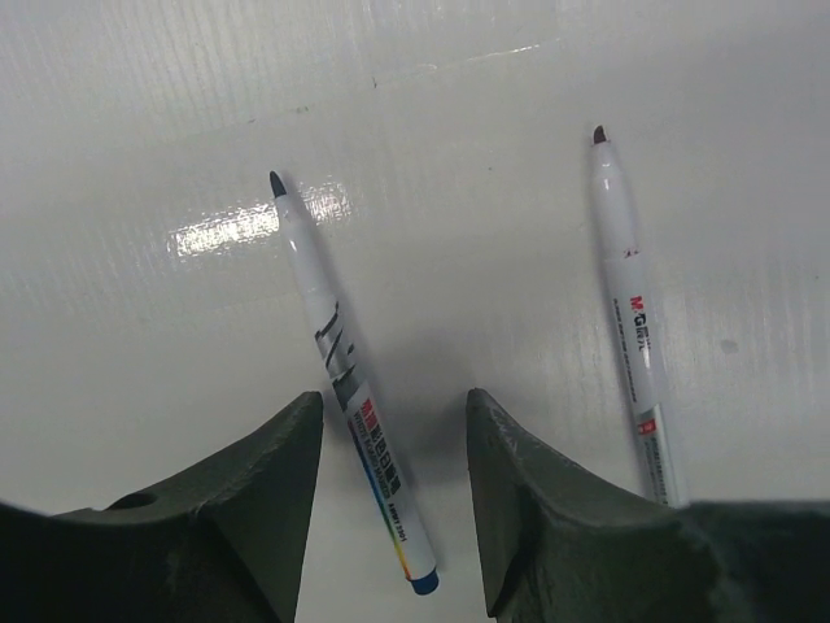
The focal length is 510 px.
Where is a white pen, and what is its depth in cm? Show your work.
Location: (324, 312)
Opposite edges: (272, 172), (429, 592)
Apparent span = √((429 − 272)² + (592 − 172)²) = 448 px
True span ≈ 13.7 cm
Distance = focal length × true span / apparent span = 510 × 13.7 / 448 = 15.6 cm
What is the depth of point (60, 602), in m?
0.043
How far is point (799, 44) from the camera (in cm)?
12.1
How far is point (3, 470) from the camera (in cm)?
16.7
